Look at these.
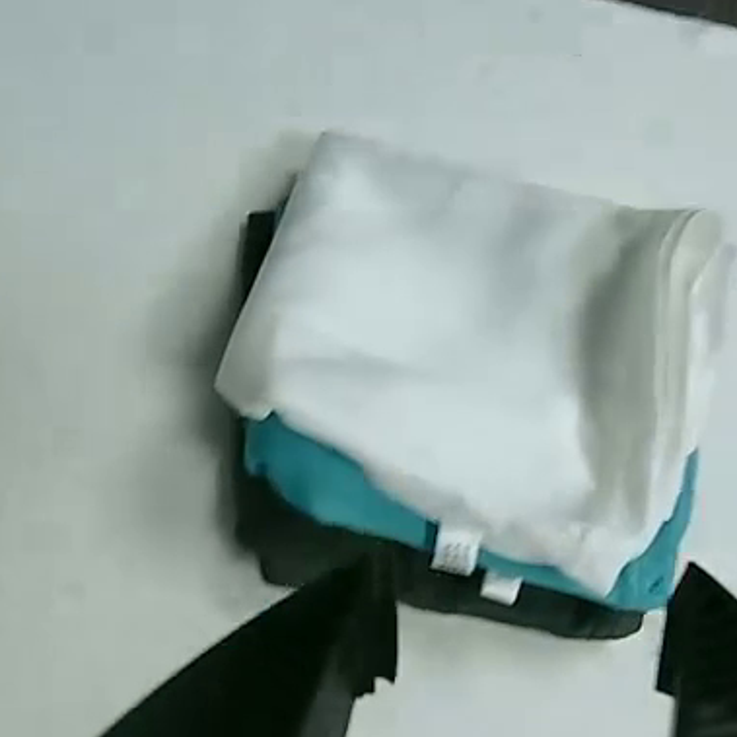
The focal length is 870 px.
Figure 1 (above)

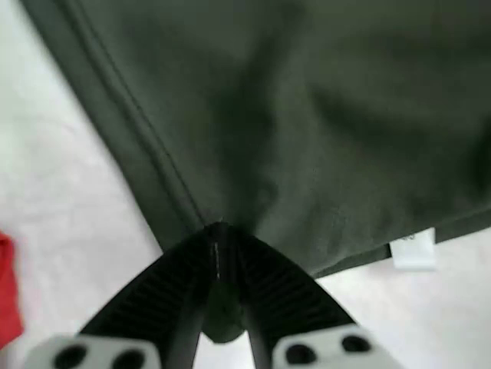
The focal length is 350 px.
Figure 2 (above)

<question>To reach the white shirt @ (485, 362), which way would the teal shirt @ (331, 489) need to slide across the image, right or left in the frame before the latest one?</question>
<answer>right</answer>
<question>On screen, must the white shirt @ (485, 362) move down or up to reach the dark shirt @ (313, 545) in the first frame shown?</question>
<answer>down</answer>
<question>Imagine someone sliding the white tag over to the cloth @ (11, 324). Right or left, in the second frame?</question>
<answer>left</answer>
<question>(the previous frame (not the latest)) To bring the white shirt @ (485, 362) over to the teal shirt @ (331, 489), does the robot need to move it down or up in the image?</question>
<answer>down</answer>
